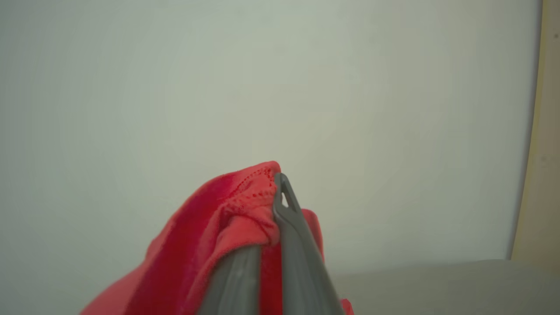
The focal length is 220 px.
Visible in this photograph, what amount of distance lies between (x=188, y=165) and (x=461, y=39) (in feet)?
3.289

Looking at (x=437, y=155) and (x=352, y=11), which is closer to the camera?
(x=352, y=11)

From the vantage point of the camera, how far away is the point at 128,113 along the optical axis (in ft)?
1.918

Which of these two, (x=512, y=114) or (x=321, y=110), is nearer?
(x=321, y=110)

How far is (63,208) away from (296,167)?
0.700 meters

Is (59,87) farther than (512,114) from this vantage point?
No

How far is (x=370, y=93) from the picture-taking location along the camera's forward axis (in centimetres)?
68.5

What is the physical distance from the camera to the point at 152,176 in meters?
0.617

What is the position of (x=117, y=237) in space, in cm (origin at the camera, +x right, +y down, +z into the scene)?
(-48.8, 19.0, 61.6)

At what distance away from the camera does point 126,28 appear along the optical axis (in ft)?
1.812

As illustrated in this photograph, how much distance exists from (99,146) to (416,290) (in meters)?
0.933

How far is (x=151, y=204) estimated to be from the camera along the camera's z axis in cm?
62.5

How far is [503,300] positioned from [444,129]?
1.786 feet

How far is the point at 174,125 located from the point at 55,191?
1.274ft

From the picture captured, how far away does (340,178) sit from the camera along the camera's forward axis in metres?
0.712

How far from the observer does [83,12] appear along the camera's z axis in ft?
1.730

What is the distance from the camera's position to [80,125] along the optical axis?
566mm

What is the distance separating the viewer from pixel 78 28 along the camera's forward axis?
531 millimetres

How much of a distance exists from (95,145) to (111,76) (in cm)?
19.8

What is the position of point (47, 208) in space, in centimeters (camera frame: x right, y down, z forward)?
(-67.4, 10.2, 57.2)

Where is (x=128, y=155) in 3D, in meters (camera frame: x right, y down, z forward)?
(-0.438, -0.054, 0.598)
